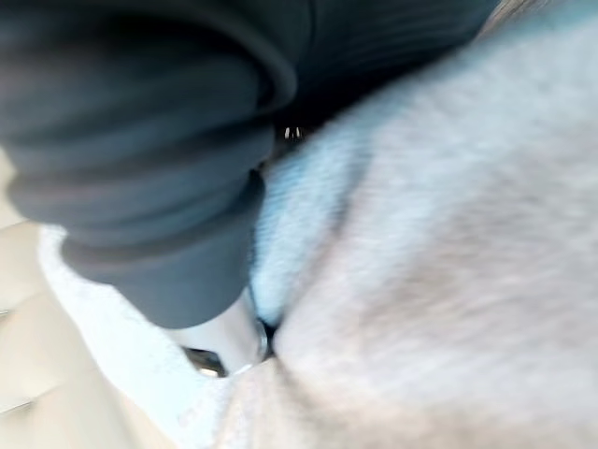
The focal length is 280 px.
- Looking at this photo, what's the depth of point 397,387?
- That's 6.2 cm.
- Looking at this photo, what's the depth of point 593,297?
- That's 5.1 cm.
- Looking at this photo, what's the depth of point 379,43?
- That's 6.3 cm.
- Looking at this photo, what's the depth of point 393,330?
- That's 7.2 cm.
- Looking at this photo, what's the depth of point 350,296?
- That's 8.4 cm.
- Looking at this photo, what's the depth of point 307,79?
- That's 6.8 cm.
